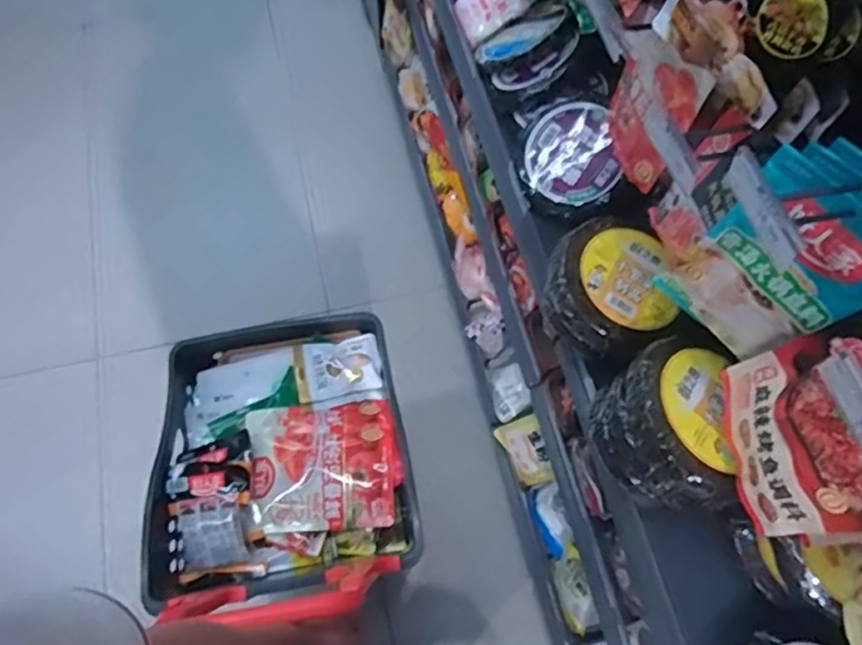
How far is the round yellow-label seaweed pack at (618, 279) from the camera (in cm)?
93.9
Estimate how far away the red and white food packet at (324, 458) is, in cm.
106.9
